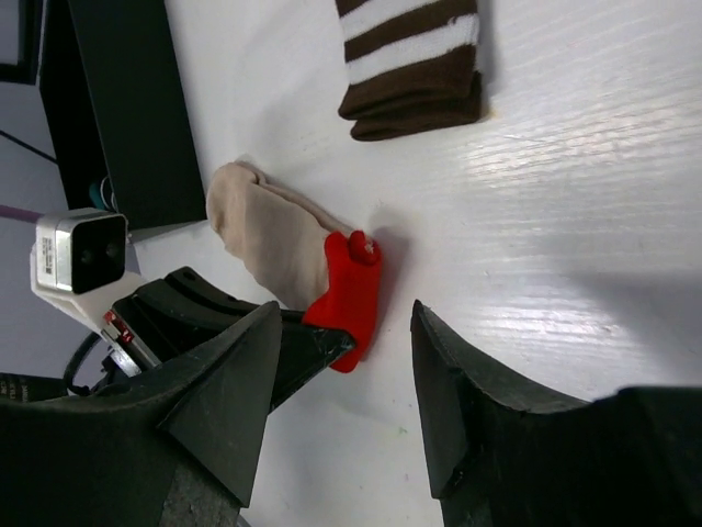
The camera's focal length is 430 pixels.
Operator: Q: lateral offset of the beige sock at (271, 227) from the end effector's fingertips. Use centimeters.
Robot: Left by 5.1 centimeters
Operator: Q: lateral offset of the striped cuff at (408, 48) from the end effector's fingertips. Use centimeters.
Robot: Right by 2.4 centimeters
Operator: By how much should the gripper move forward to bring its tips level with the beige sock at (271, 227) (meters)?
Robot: 0.107 meters
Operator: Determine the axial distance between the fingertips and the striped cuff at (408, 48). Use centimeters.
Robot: 9.7 centimeters
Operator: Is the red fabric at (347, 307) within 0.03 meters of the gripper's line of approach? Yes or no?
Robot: No
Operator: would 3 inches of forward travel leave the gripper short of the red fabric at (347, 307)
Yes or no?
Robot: No
